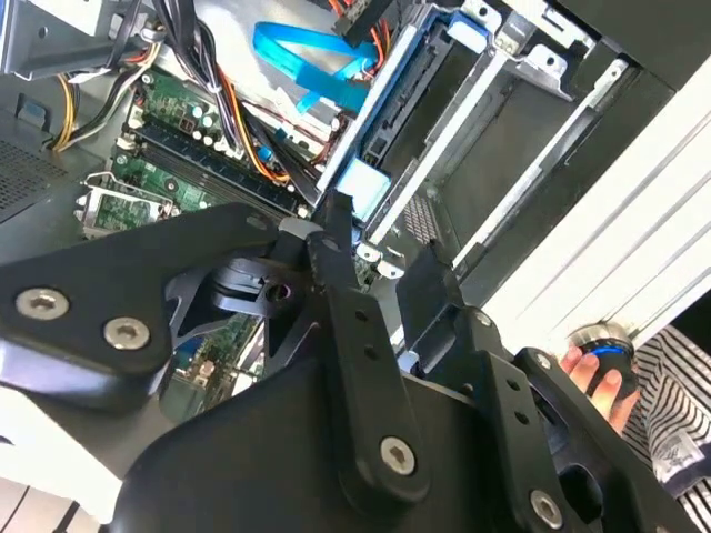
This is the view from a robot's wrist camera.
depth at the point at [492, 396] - 89 millimetres
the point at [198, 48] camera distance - 261 millimetres
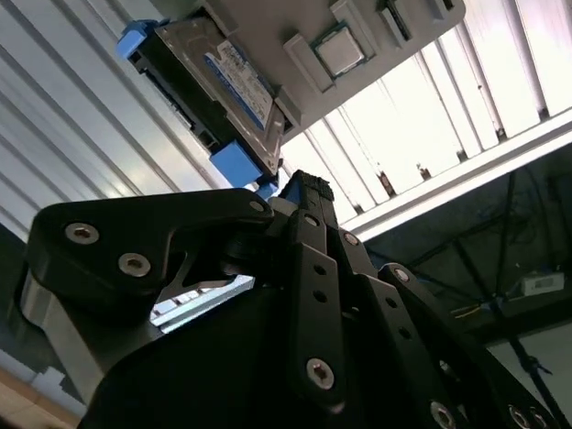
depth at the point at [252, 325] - 79 millimetres
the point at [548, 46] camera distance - 314 millimetres
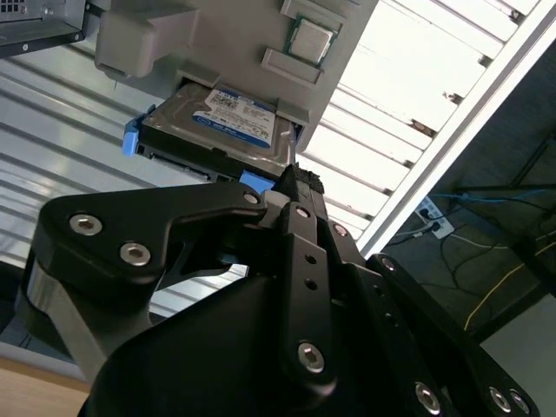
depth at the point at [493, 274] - 1540 millimetres
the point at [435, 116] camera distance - 353 millimetres
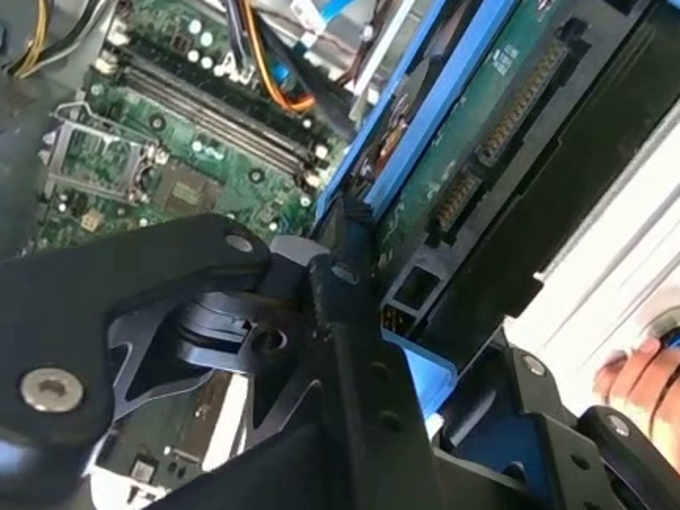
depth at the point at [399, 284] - 125 millimetres
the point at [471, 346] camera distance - 126 millimetres
